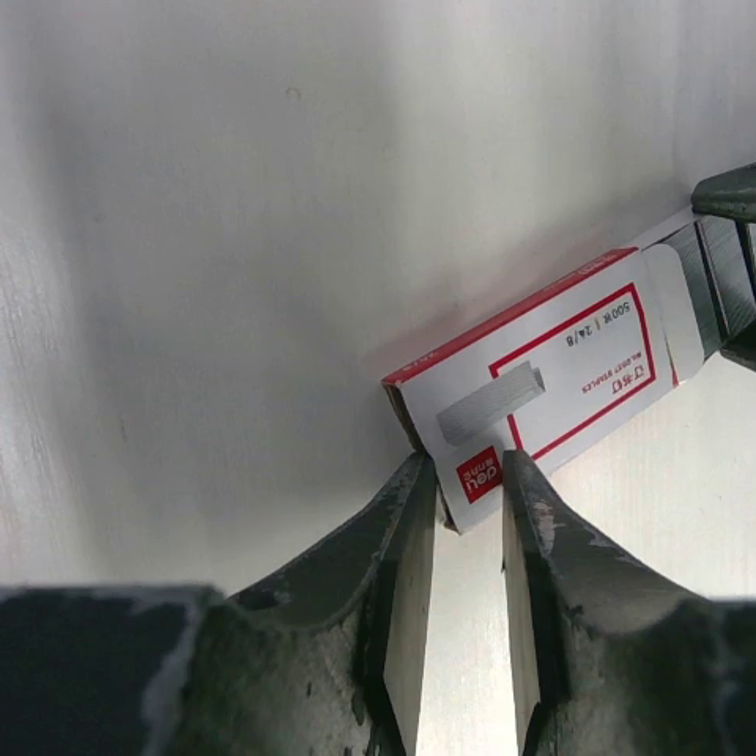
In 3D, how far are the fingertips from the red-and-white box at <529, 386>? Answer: Approximately 2.2 cm
